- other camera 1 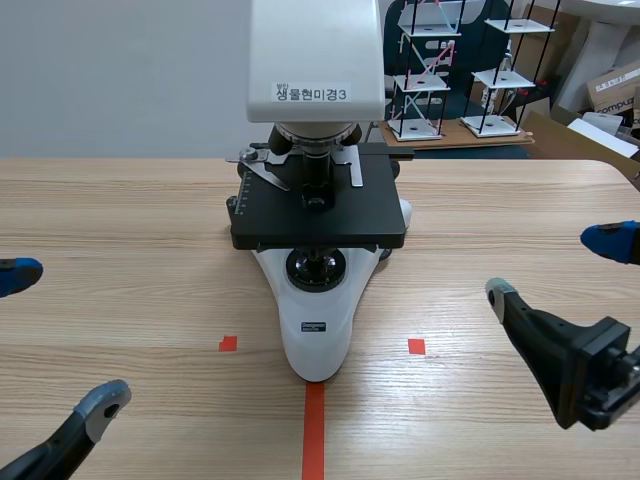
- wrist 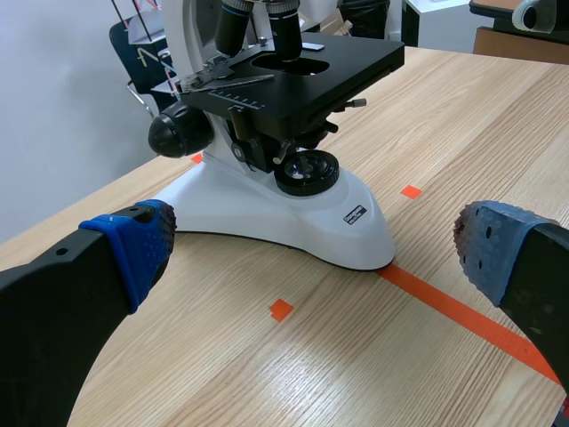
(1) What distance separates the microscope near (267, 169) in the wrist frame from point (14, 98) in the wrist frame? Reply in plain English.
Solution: 1.151 m
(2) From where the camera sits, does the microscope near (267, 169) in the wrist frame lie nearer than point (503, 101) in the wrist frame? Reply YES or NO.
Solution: YES.
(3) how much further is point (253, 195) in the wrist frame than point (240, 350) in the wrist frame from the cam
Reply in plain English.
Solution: Point (253, 195) in the wrist frame sits 0.057 m further back.
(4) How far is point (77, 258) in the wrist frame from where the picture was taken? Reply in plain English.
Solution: Depth: 0.075 m.
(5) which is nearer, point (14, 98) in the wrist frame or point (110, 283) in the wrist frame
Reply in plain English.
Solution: The nearer one is point (110, 283) in the wrist frame.
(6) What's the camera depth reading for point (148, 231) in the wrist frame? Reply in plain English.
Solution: Roughly 0.099 m.
